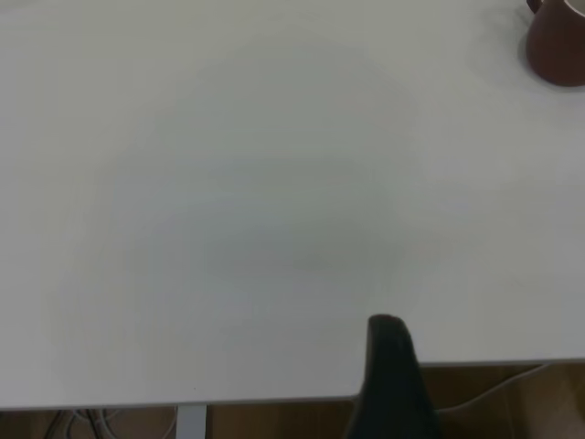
Q1. How far away from the viewer does the dark red cup @ [558, 44] sit, in cm? Roughly is fine. Say it as you would aloud.
A1. fifty-three centimetres

Q2. distance the spot at [197, 96] and the dark red cup @ [558, 44]
(in cm) Roughly is fine. Say it as you would aloud.
A2. thirty-five centimetres

Q3. I need the depth offset of the spot at [11, 350] relative to the spot at [382, 417], please. (in cm) Roughly is fine. Say it as you would aloud.
A3. thirty-nine centimetres

Q4. If I'm looking through this camera, how far away is the spot at [316, 182], in cm? Roughly is fine. Say it as you would aloud.
A4. fifty-four centimetres

Q5. Who's farther from the camera here, the spot at [272, 399] or the spot at [197, 96]?
A5. the spot at [197, 96]

Q6. What's nearer the camera in this picture, the spot at [183, 310] or the spot at [252, 17]?
A6. the spot at [183, 310]

Q7. What is the direct line distance between the spot at [272, 399] and the spot at [316, 182], in cm? Roughly is fine. Say it as you would aloud.
A7. twenty centimetres

